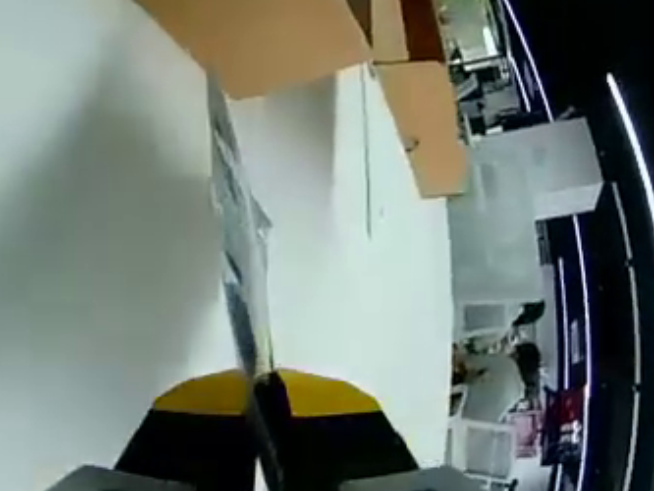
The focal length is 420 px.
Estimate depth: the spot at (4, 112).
11 centimetres

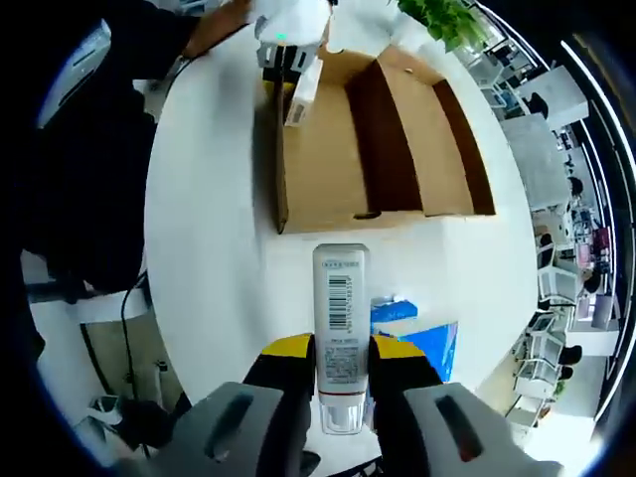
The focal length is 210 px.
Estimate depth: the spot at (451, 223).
37 centimetres

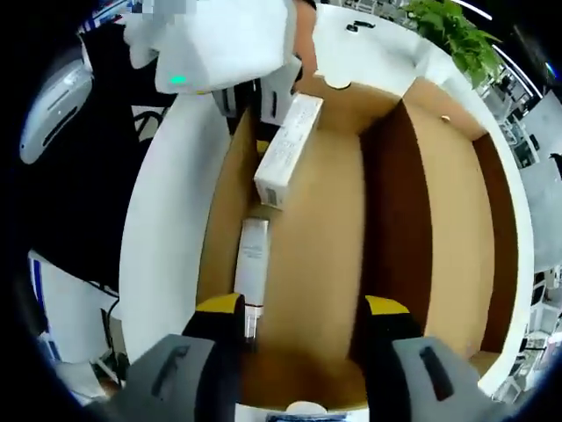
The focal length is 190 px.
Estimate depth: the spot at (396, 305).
9 centimetres

